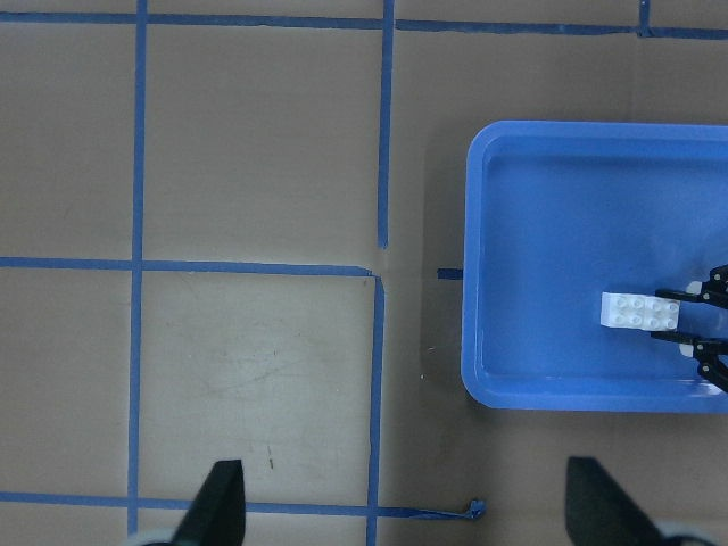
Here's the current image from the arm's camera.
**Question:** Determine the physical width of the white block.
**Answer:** 32 mm

